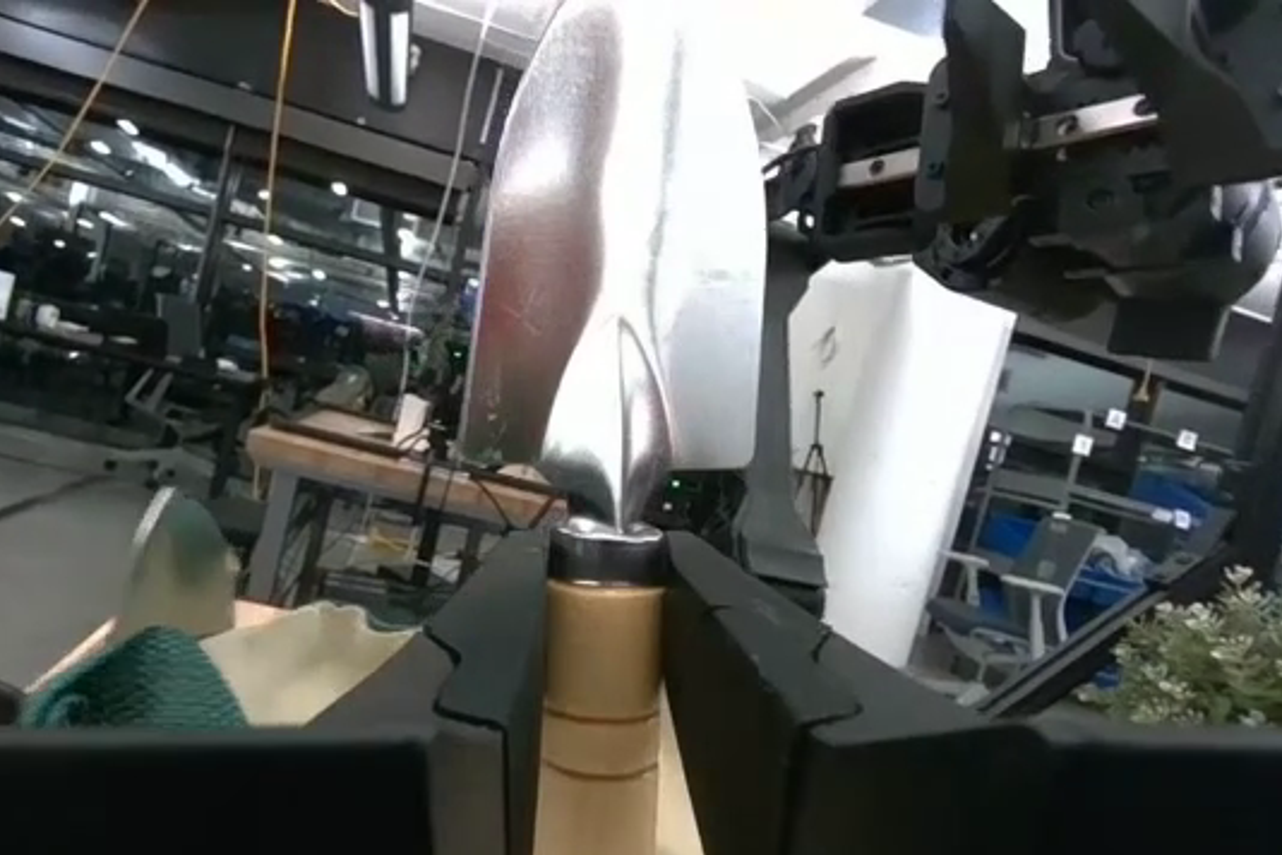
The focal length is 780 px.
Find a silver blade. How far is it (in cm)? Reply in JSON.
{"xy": [610, 397], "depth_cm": 10.1}
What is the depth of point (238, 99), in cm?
370.0
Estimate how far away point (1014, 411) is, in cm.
383.1
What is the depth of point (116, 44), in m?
3.62
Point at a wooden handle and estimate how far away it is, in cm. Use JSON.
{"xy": [601, 748], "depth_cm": 9.5}
